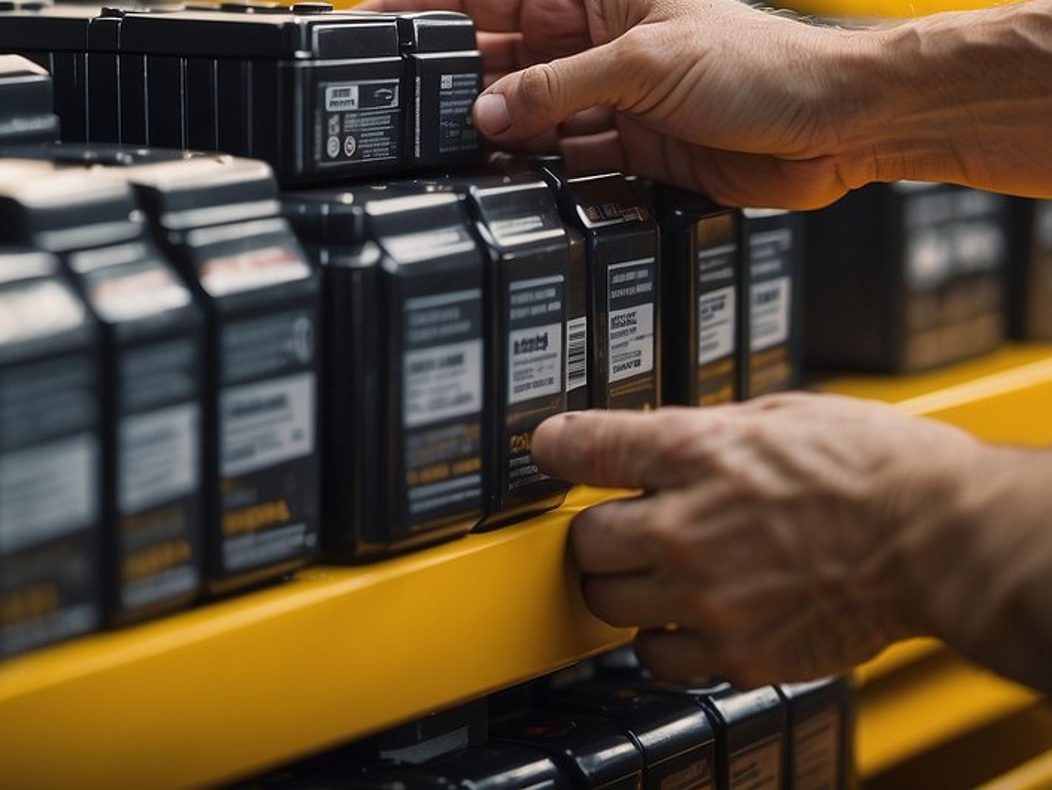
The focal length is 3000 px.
Give me the range from the camera to the car battery near x=124, y=345. (in m) Tell me briefly.
Answer:
Roughly 1.1 m.
Tell me how far into the scene the spot at x=303, y=566 sits, measured from the camera. (in m) Tell me briefly.
Answer:
Looks like 1.2 m.
The spot at x=184, y=481: less than 0.9 m from camera? Yes or no?
Answer:
No
What's the as-the-crow-flies distance from the spot at x=896, y=460 to the car battery near x=124, y=345 in m? Answer in a sentence.
Answer:
I'd say 0.3 m.
